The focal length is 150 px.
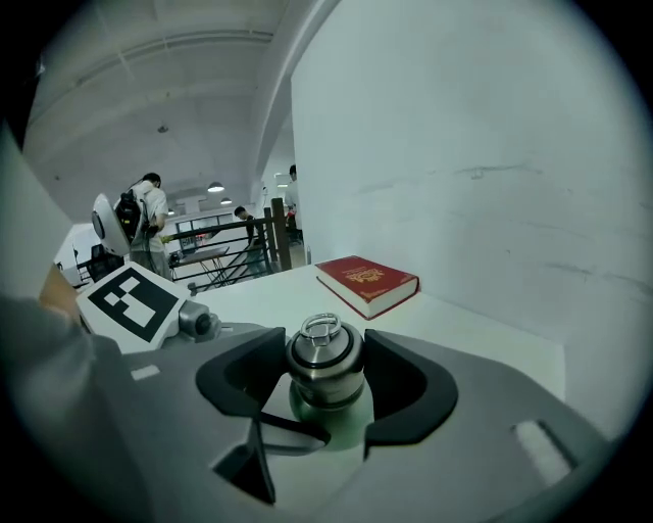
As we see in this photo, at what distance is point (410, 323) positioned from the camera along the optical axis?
272 mm

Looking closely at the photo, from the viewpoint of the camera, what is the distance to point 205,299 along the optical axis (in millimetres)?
438

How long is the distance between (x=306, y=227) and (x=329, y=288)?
0.64 metres

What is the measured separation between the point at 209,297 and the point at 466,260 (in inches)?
29.23

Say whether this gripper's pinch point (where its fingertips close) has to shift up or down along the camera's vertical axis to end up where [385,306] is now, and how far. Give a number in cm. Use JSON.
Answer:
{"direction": "down", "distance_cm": 5.9}

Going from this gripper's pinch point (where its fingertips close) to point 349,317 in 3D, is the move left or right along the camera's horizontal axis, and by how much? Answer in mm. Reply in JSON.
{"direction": "right", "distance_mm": 57}

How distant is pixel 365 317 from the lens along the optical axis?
0.31 meters

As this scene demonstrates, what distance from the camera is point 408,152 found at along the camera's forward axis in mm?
313

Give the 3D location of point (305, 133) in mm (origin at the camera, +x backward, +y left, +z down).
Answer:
(-757, 124, -724)

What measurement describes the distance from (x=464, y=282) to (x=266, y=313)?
0.47 meters

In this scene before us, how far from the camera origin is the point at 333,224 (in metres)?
0.70

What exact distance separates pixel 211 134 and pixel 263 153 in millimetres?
2109

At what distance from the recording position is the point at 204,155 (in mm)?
3333

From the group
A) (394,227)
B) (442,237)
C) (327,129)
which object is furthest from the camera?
(327,129)

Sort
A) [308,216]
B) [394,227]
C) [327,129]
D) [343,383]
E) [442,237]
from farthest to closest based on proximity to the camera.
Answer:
[308,216] → [327,129] → [394,227] → [442,237] → [343,383]

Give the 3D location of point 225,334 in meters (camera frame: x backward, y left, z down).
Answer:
(-0.124, 0.098, 0.076)

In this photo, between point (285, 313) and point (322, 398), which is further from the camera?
point (285, 313)

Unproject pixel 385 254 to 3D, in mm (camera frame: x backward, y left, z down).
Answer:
(-464, -184, -4)

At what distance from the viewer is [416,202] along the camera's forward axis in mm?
334

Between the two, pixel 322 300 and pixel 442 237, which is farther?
pixel 322 300

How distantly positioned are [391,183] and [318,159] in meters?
0.47

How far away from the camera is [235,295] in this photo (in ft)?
1.51

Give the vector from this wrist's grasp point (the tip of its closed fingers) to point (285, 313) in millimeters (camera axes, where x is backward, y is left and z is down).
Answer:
(-255, 96, 88)

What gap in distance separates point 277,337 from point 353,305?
0.29 m

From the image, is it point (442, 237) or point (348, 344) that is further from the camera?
point (442, 237)

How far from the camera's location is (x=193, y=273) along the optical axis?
216.6 centimetres

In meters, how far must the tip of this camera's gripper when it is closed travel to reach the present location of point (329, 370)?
0.04
